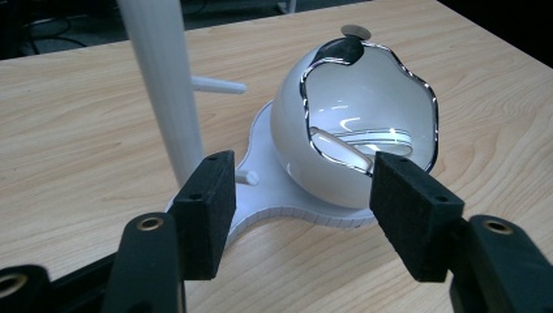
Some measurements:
estimated depth of the point at x=208, y=175	0.084 meters
the point at x=185, y=221 depth estimate	0.072 meters
the point at x=204, y=271 camera distance	0.077 meters
the point at x=427, y=252 z-depth	0.074 meters
the point at x=403, y=192 depth (from camera)	0.084 meters
measured depth of the point at x=454, y=209	0.071 meters
